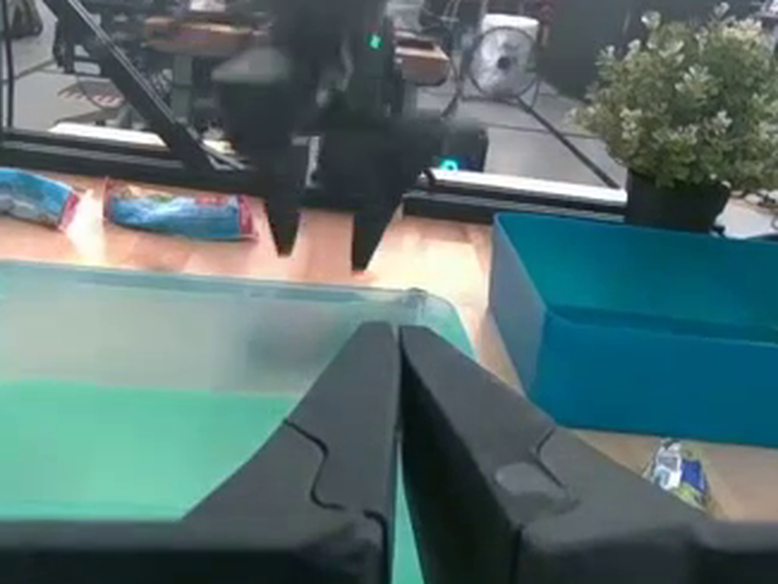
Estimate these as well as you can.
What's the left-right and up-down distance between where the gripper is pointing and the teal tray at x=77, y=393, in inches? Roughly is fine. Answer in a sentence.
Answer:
Move 6 inches to the left and 7 inches down.
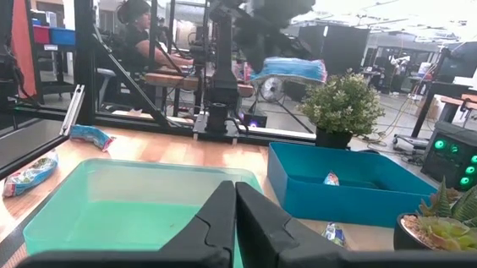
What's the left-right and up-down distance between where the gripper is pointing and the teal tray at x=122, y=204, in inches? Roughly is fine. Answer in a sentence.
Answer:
Move 6 inches to the left and 7 inches down.
